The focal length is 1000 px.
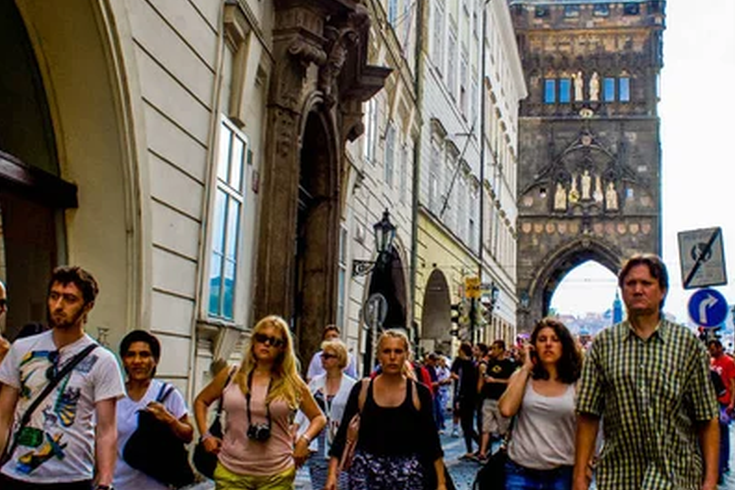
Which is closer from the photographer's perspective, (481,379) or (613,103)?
(481,379)

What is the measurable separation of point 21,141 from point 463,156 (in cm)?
2465

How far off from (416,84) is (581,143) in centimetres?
4215

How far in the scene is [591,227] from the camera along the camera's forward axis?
6496 cm

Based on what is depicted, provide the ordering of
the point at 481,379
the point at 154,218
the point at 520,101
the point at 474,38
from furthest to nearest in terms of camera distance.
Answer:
the point at 520,101
the point at 474,38
the point at 481,379
the point at 154,218

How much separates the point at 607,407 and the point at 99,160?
5.87m

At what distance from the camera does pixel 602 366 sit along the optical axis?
4.55 meters

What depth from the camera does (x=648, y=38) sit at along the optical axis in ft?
219

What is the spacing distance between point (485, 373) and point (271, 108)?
4.82 meters

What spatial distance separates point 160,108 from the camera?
9662mm

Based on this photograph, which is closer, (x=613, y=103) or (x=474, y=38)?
(x=474, y=38)

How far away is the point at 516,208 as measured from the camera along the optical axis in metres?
61.7

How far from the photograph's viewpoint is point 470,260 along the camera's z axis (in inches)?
1466

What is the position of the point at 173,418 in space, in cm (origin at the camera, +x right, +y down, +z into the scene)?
(-101, 91, 537)

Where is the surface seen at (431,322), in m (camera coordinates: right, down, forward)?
(2.13, 2.55, 33.39)

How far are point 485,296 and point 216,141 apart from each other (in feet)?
98.7

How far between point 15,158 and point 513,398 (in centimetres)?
453

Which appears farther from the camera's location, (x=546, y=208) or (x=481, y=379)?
(x=546, y=208)

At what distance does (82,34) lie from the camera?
849 centimetres

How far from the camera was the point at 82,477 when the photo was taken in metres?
4.36

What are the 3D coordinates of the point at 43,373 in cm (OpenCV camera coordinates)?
(-137, 54, 438)

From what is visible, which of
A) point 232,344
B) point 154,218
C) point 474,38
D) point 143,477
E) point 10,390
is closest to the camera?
point 10,390

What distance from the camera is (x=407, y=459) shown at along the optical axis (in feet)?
18.4
